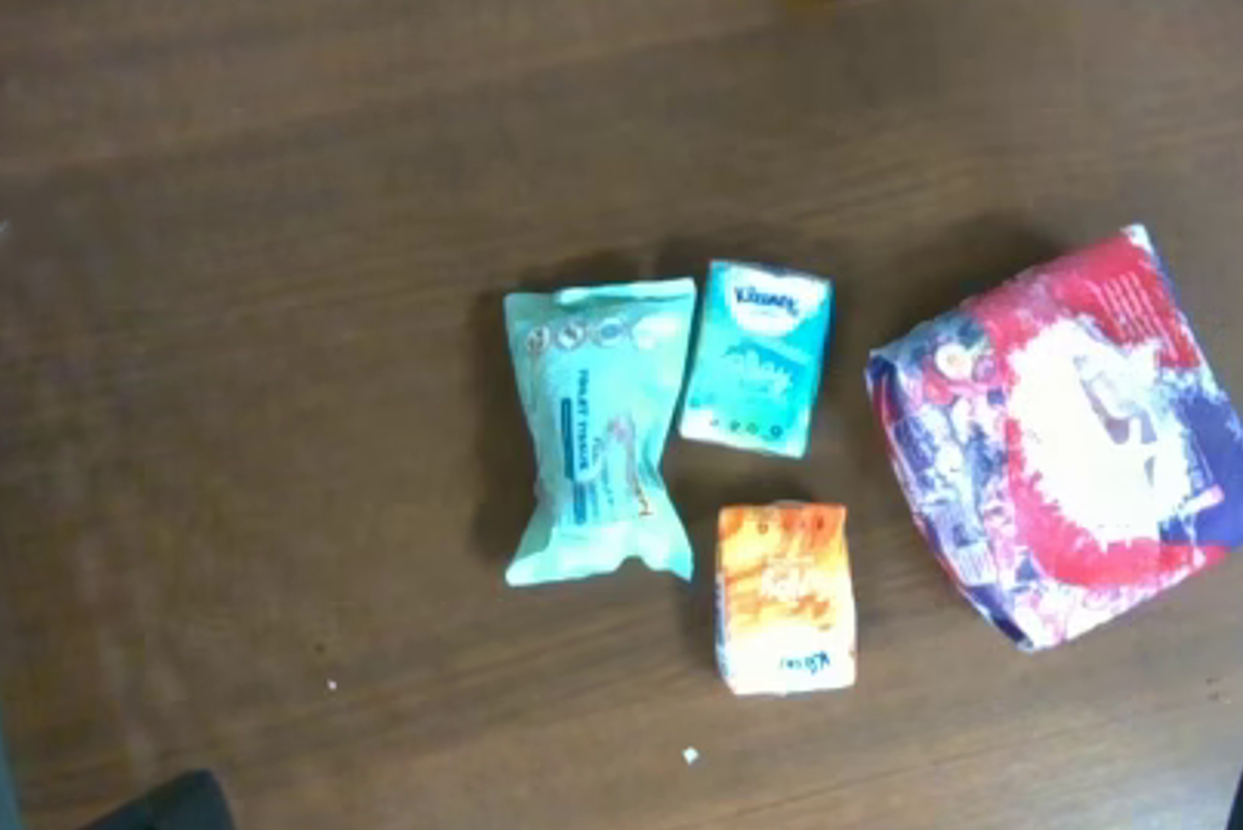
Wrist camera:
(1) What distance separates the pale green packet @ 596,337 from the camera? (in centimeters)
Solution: 39.6 centimeters
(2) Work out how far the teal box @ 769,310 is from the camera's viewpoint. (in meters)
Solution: 0.413 meters
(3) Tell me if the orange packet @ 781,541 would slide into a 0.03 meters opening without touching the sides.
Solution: no
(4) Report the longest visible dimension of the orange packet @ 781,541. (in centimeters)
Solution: 7.6 centimeters
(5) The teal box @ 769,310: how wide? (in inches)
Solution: 2.0 inches
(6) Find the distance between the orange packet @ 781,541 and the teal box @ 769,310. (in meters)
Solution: 0.095 meters
